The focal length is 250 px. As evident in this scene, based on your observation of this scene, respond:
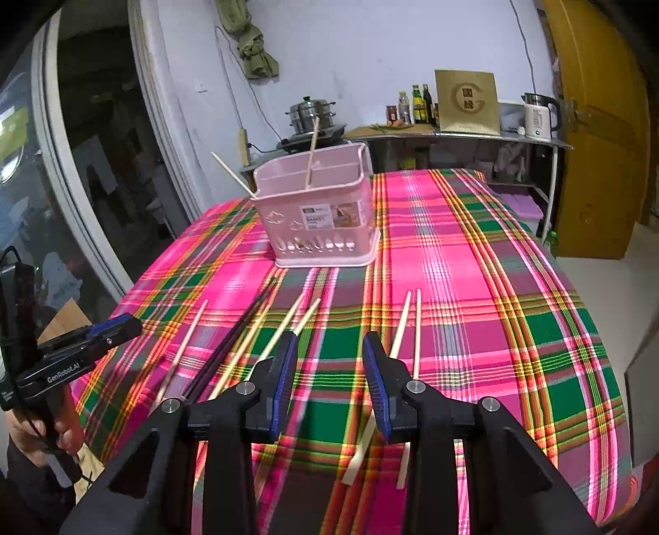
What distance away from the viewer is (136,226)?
2.32m

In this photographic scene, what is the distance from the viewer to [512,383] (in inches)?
6.03

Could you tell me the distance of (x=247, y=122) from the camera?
1.32 metres

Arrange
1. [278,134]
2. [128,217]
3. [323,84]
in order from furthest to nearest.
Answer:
1. [128,217]
2. [278,134]
3. [323,84]

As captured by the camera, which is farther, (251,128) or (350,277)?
(251,128)

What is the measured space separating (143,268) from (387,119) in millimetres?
2694

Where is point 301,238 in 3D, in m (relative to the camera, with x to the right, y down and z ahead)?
(-0.034, -0.049, 0.329)

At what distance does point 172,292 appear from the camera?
0.39m

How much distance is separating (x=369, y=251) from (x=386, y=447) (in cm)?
23.8

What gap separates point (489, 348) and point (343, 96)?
1666 mm

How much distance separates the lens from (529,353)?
167 mm

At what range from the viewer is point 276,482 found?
0.14m

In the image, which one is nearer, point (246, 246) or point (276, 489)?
point (276, 489)

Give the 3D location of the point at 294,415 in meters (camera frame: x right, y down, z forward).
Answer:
(-0.028, 0.115, 0.186)

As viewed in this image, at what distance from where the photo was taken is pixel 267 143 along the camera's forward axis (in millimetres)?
1539

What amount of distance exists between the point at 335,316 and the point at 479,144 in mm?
1498

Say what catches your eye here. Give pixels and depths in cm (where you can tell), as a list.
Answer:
- pink utensil basket [319,217]: 29.9 cm
- plaid table [494,288]: 23.5 cm
- kettle [538,115]

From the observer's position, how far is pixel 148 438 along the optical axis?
5.0cm
